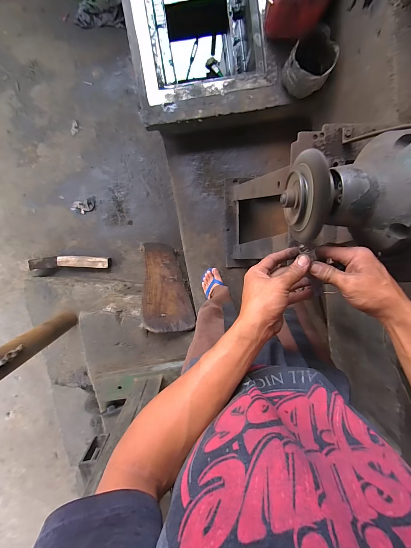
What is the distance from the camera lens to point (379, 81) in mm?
779

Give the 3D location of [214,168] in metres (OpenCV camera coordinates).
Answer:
(0.044, -0.512, 1.249)

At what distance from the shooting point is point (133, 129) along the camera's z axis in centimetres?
198.1

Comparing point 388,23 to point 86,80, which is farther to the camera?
point 86,80

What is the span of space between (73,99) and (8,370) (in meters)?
1.939

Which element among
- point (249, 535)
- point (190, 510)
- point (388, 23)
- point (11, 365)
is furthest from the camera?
point (11, 365)

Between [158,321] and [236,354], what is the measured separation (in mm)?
1046

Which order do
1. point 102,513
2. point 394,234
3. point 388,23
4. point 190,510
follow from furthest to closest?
point 388,23 > point 394,234 > point 102,513 > point 190,510

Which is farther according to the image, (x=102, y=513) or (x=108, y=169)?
(x=108, y=169)

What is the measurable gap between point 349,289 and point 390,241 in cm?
8.0

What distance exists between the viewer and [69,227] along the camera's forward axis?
6.940ft

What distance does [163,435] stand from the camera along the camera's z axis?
0.971 ft

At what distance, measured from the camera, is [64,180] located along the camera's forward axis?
2.074 meters

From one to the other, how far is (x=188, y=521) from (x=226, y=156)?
1299 millimetres

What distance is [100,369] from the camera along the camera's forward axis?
1372mm

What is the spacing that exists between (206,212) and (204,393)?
1057 millimetres

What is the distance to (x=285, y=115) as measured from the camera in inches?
45.09

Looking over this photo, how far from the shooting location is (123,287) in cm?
205.0

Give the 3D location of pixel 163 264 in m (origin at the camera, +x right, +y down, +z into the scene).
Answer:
(-0.295, -0.070, 1.825)

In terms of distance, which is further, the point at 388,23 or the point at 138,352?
the point at 138,352

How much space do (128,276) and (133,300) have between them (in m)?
0.560

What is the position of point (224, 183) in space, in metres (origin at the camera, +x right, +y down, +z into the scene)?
(0.091, -0.443, 1.254)

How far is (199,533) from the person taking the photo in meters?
0.174
